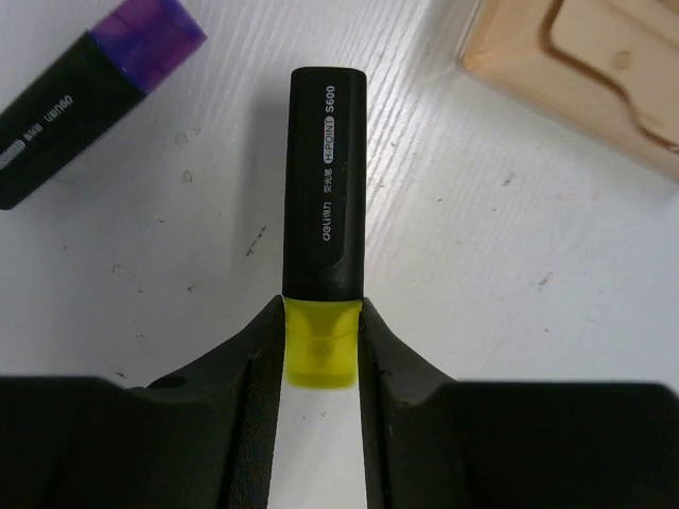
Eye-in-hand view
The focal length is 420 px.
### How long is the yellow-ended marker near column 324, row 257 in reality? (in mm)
104 millimetres

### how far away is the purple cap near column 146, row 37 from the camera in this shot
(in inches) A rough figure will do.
6 inches

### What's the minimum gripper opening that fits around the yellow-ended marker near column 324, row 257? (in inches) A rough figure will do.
1 inch

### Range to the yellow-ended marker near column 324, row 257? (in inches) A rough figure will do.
5 inches

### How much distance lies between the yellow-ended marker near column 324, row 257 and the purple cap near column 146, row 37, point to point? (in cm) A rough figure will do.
10 centimetres

